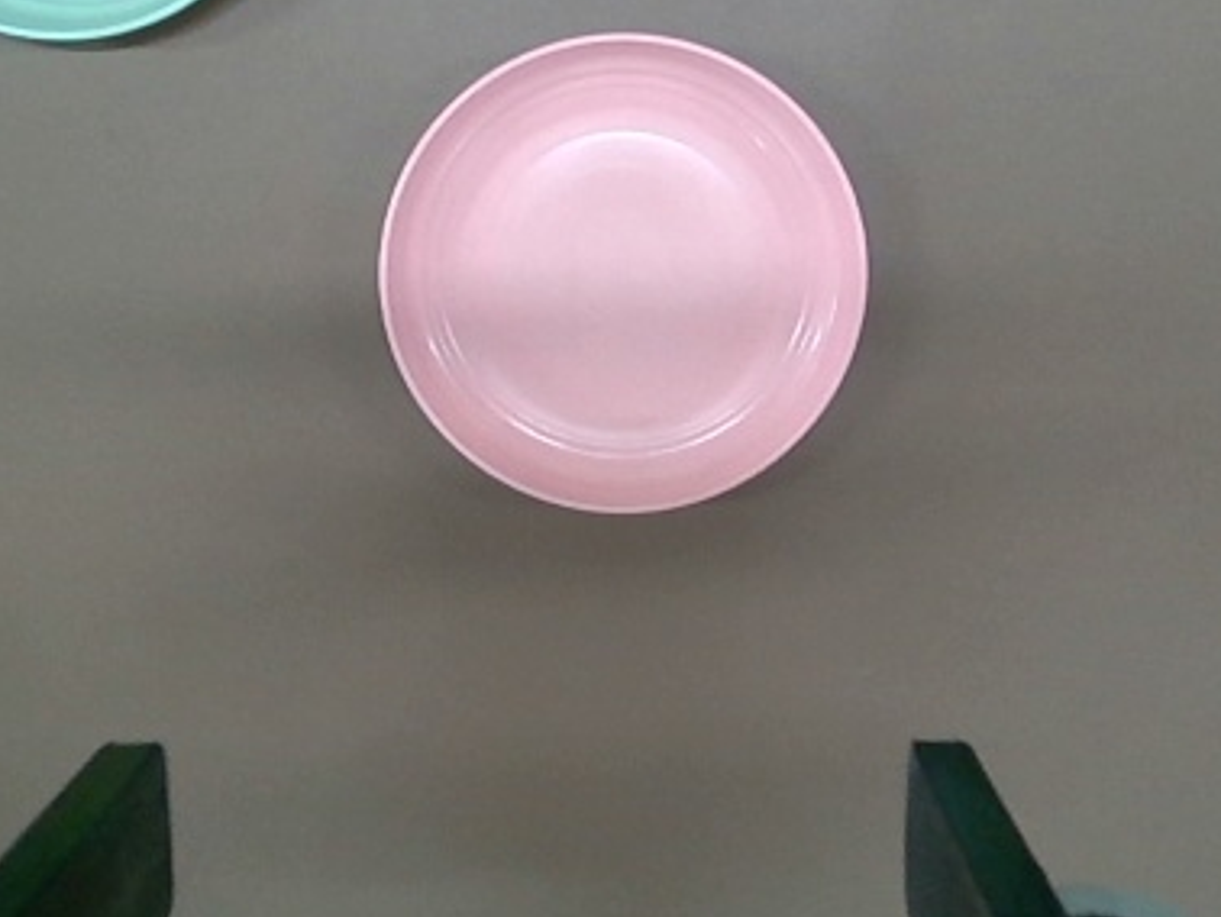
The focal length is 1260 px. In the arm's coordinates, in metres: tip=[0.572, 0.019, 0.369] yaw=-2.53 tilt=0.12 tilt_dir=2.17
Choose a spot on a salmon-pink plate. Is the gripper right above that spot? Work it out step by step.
Salmon-pink plate: pixel (625, 269)
Going straight down, the gripper lands at: (596, 264)
Gap right in the image ~ 0.012 m
Gap up in the image ~ -0.002 m
Image right, in the arm's axes = (cos(yaw), sin(yaw)) = (cos(-2.53), sin(-2.53)) = (-0.819, -0.574)
Image up, in the arm's axes = (-sin(yaw), cos(yaw)) = (0.574, -0.819)
Move = gap right * image right + gap up * image up = 0.012 * (-0.819, -0.574) + (-0.002) * (0.574, -0.819) = (-0.011, -0.005) m
Target = tip + move = (0.572, 0.019) + (-0.011, -0.005) = (0.561, 0.014) m
Distance to move = sqrt((-0.011)**2 + (-0.005)**2) = 0.012 m
Lined up (within 0.02 m)? 0.012 < 0.02, so yes
